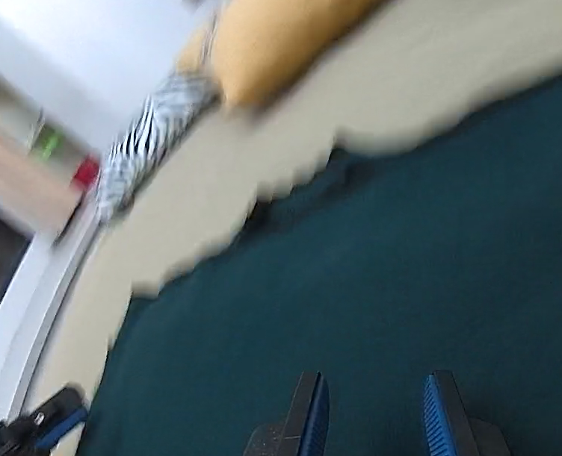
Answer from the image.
(1) How much distance separates the camera from the spot at pixel <350, 293>? [cm] Spell it out.
Solution: twenty-one centimetres
(2) What's the depth to the spot at pixel <353, 285>? [cm] Spell it out.
Solution: twenty-one centimetres
(3) Ranking the spot at pixel <315, 1> and the spot at pixel <64, 289> by distance from the camera, which comes out farther?
Solution: the spot at pixel <64, 289>
(4) Along the viewing direction, how far away is the spot at pixel <127, 88>? [cm] Spell it out.
Solution: two hundred twenty centimetres
(5) How far does the camera sit from the spot at pixel <451, 80>? [cm] Spell it out.
Solution: twenty-seven centimetres
(6) How far is the spot at pixel <501, 195> from me, looking through this camera? [cm] Spell it out.
Solution: eighteen centimetres
